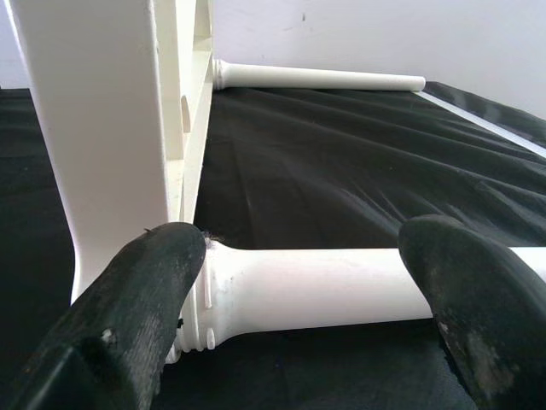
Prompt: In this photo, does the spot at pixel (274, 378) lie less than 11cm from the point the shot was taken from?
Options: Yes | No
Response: No

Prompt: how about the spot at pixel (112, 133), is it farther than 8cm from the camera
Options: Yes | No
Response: Yes

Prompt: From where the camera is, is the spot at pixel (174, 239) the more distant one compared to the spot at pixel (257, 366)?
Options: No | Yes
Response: No

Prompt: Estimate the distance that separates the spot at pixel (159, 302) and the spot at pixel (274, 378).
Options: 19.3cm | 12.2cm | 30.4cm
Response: 12.2cm

